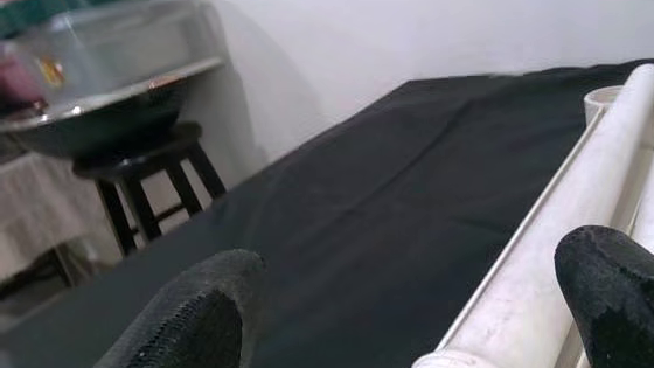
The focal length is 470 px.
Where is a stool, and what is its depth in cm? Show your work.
Position in the image: (120, 168)
Edge pixels: (104, 206), (202, 149)
Size in pixels = √((202 − 104)² + (206 − 149)²) = 113 px
Physical size ≈ 23.8 cm
Distance = focal length × physical size / size in pixels = 470 × 23.8 / 113 = 99.0 cm
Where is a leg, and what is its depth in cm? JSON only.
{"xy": [108, 192], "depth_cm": 100.1}
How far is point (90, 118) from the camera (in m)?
0.890
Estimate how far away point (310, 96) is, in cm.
92.9
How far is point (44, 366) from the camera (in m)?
0.337
